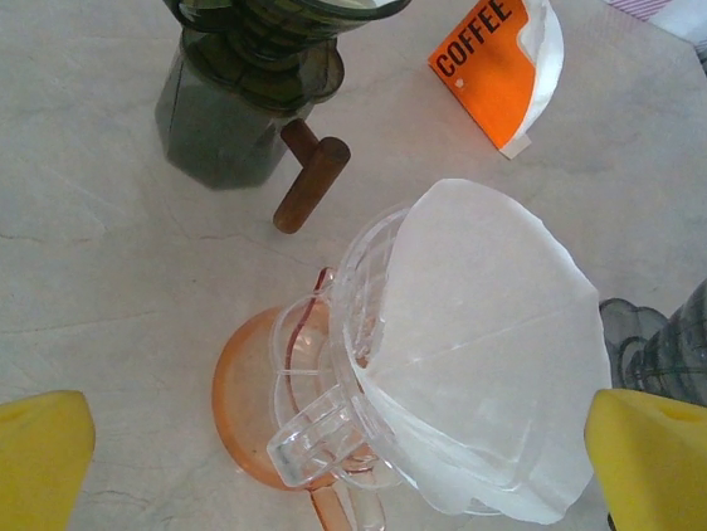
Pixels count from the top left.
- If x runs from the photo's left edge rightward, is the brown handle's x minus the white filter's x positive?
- No
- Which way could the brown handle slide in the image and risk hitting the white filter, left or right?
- Right
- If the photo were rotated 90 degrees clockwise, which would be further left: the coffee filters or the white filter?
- The white filter
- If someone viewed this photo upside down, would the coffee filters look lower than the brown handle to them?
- Yes
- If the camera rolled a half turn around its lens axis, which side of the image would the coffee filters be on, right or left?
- Left
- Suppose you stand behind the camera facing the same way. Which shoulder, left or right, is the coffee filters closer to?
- Right
